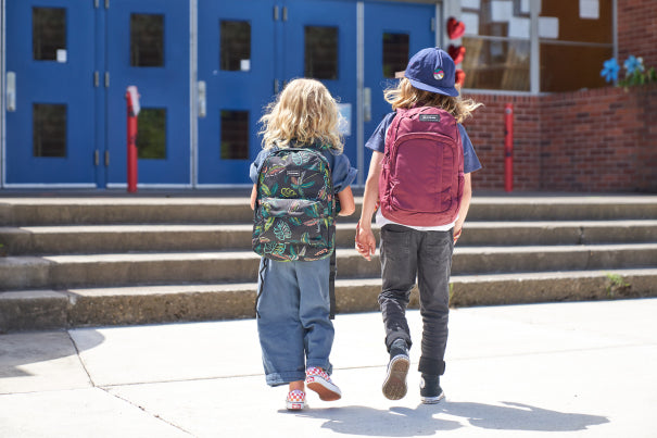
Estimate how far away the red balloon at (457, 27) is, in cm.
1130.5
